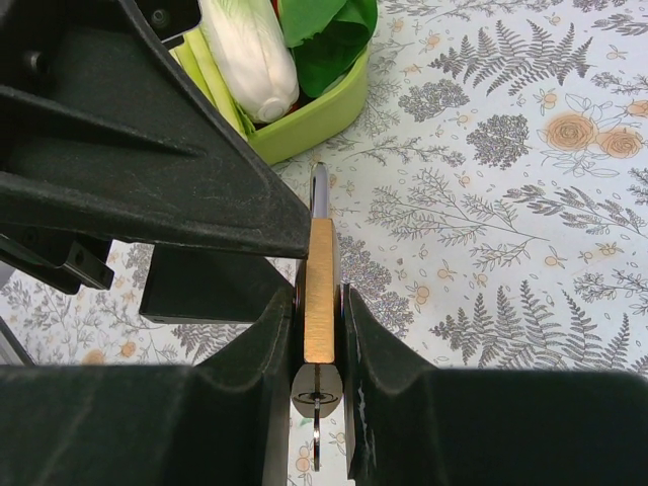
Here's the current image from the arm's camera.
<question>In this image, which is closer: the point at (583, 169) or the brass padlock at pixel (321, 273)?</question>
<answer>the brass padlock at pixel (321, 273)</answer>
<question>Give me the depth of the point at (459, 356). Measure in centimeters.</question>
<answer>32.9 cm</answer>
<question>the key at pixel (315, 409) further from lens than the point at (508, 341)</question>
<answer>no</answer>
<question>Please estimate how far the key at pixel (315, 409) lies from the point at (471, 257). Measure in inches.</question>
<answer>10.8 in</answer>
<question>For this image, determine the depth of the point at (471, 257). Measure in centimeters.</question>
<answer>35.5 cm</answer>
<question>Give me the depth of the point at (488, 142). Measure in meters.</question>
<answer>0.389 m</answer>
